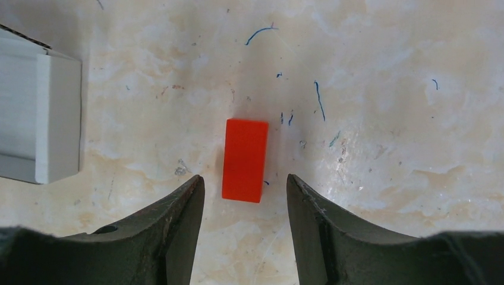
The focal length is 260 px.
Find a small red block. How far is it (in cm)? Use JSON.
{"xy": [245, 132], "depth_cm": 15.3}
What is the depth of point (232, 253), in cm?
18.1
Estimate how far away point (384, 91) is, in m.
0.152
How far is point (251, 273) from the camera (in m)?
0.182
